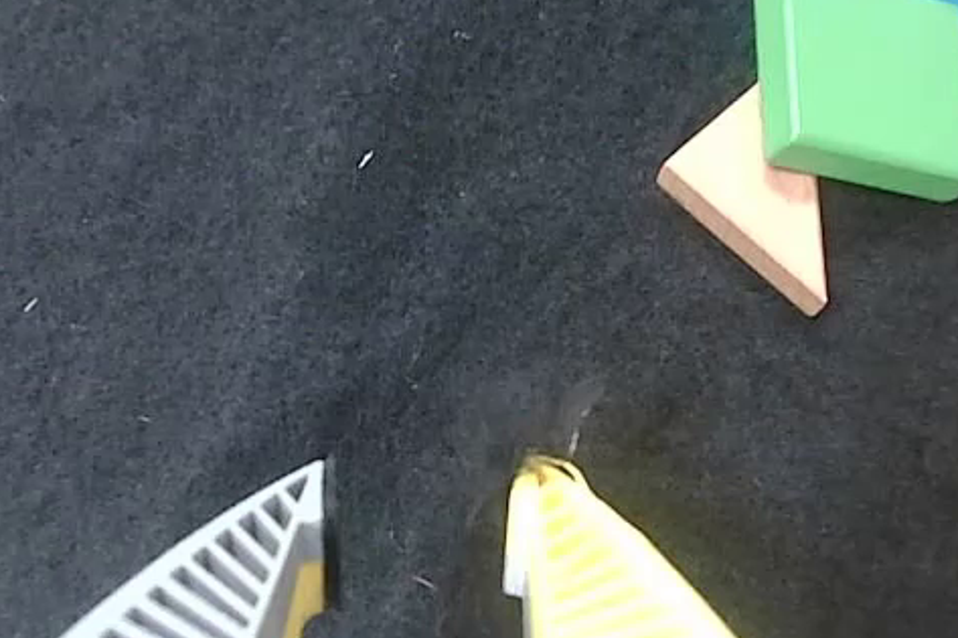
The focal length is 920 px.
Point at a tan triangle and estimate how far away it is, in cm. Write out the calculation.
Position in the image: (756, 199)
Edge pixels: (703, 130), (823, 250)
Span in the image = √((823 − 703)² + (250 − 130)²) = 170 px
Actual span ≈ 2.7 cm
Distance = focal length × actual span / span in the image = 920 × 2.7 / 170 = 14.6 cm
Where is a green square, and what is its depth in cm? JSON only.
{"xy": [871, 77], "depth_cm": 14.4}
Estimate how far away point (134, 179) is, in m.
0.170
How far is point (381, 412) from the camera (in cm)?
15.4
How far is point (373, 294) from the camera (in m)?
0.159
